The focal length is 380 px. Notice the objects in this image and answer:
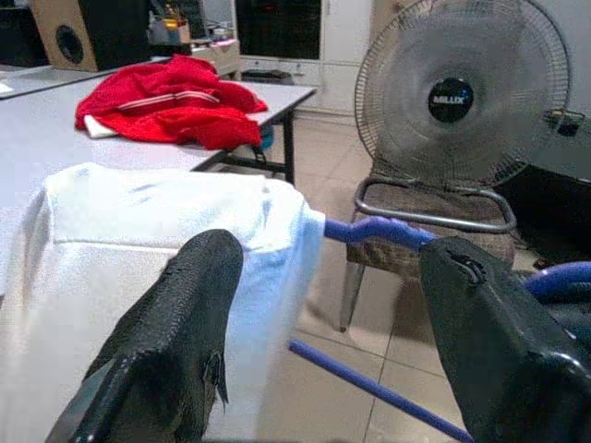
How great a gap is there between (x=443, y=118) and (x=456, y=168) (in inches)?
6.28

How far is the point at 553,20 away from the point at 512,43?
77mm

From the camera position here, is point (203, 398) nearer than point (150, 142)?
Yes

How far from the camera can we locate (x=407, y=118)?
0.926 metres

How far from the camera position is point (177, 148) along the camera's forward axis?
2.185 ft

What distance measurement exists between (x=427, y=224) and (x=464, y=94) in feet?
1.062

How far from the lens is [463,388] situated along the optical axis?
7.3 centimetres

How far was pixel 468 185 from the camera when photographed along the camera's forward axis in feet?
3.490

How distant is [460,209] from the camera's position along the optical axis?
1033 mm

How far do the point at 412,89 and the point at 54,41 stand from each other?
114.7 cm

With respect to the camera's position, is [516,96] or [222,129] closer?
[222,129]

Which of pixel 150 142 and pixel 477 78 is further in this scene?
pixel 477 78

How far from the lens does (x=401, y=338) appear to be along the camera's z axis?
1.168 meters

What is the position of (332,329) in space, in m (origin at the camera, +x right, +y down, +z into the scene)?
(0.113, 0.334, 1.181)

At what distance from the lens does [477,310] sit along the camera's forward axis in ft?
0.225

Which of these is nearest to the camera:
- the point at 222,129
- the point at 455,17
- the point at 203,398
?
the point at 203,398

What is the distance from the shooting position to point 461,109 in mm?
858

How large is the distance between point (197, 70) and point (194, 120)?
0.199 metres

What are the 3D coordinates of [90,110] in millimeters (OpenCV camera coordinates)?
(-406, -226, 729)

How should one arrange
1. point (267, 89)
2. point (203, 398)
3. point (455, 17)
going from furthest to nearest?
1. point (267, 89)
2. point (455, 17)
3. point (203, 398)

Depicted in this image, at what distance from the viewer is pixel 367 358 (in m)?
1.095

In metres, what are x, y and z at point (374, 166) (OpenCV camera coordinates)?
(0.262, -0.197, 1.262)

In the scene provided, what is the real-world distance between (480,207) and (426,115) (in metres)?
0.332
